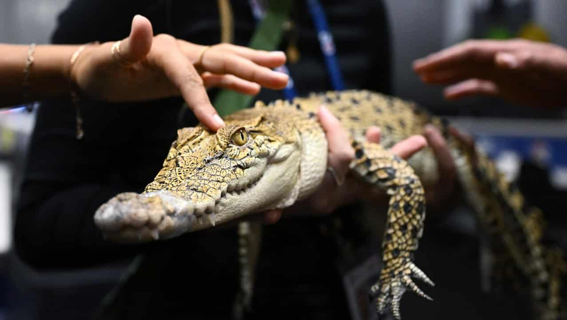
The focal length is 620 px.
lens-to-gold bracelet located at (76, 92) distance	465 millimeters.
real length of the gold bracelet located at (76, 92)	70 millimeters.
